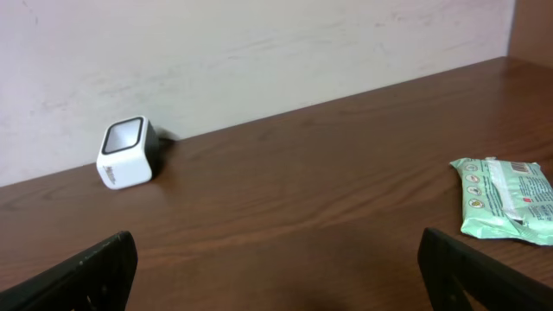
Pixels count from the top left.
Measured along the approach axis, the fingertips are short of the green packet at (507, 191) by 16 cm.
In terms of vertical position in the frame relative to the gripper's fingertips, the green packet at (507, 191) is further up.
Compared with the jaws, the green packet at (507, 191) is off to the right.
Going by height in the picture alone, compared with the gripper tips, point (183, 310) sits lower.
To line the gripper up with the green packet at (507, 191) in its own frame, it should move 23 cm right and 7 cm down.
